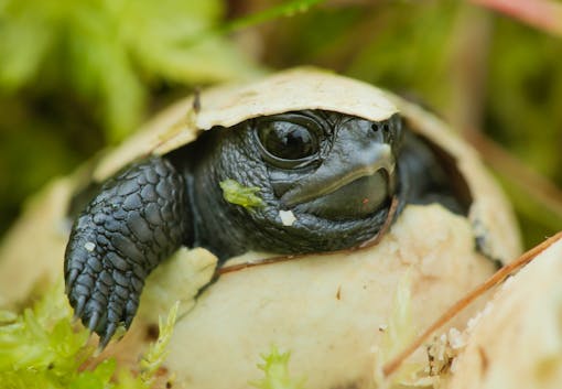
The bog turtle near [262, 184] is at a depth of 6.9 centimeters.
